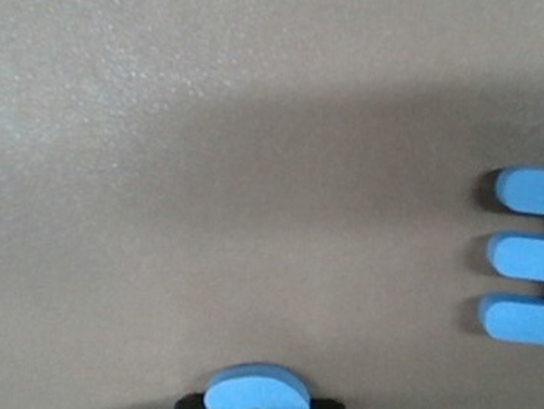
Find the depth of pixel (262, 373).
5.9 inches
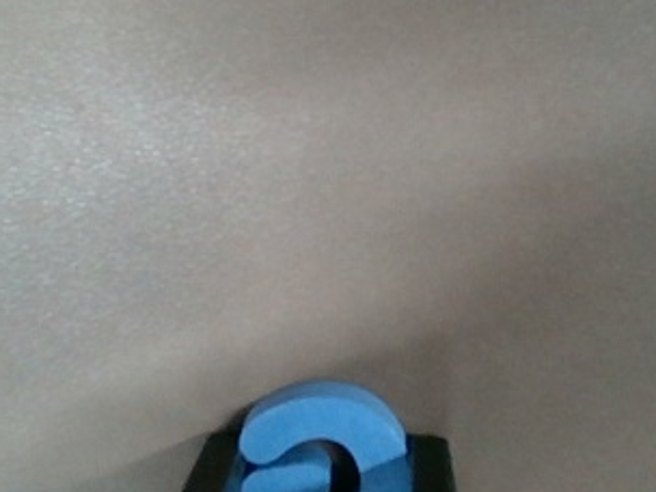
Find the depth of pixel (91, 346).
6.2 inches
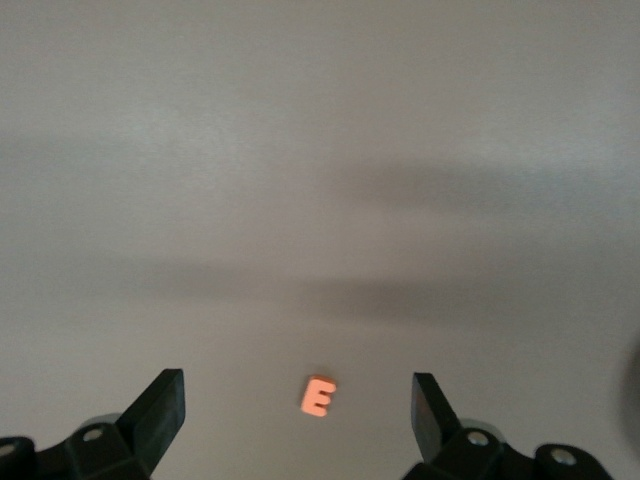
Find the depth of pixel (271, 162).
11.2 inches
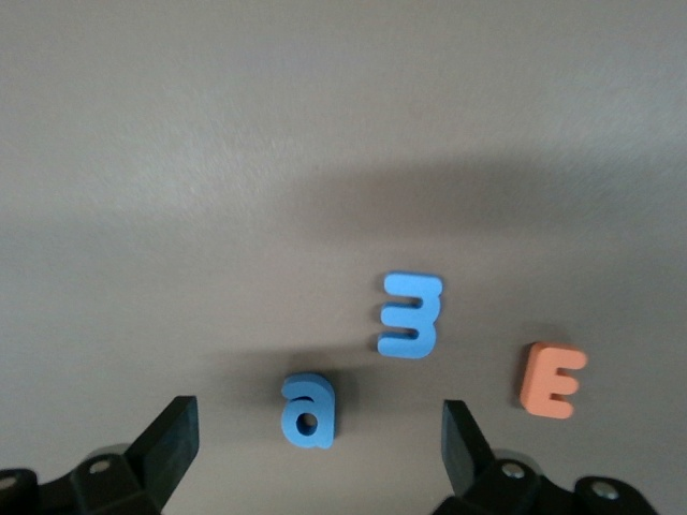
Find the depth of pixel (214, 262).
7.3 inches
